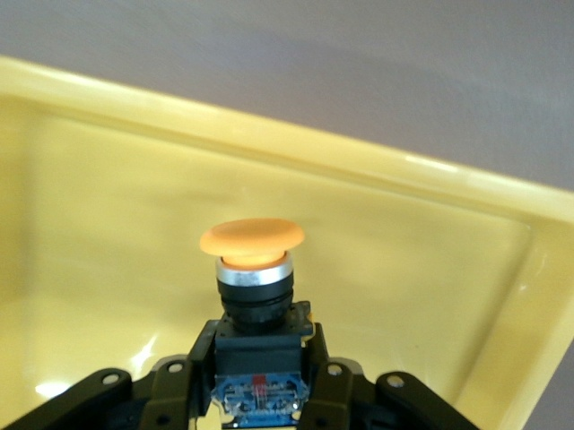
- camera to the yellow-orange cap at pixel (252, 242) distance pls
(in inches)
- 5.0 in.
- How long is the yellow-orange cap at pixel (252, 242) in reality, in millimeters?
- 37 mm.
